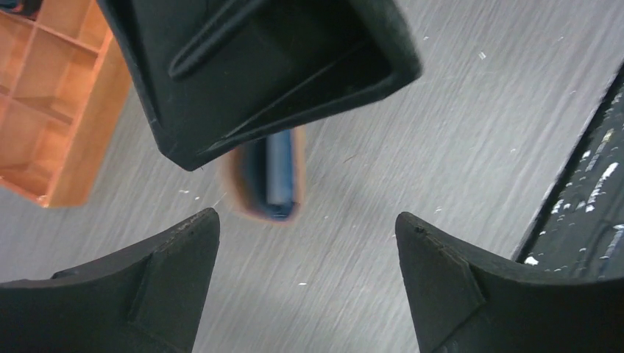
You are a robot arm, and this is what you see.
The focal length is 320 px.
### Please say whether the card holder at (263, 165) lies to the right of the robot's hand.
no

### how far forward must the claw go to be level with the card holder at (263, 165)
3.2 cm

